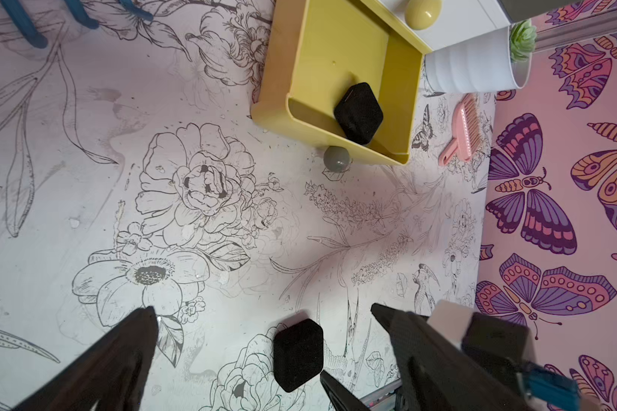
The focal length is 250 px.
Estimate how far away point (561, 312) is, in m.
0.566
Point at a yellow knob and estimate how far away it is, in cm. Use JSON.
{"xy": [424, 2], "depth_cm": 21.6}
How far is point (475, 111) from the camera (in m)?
0.564
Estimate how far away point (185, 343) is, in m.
0.227
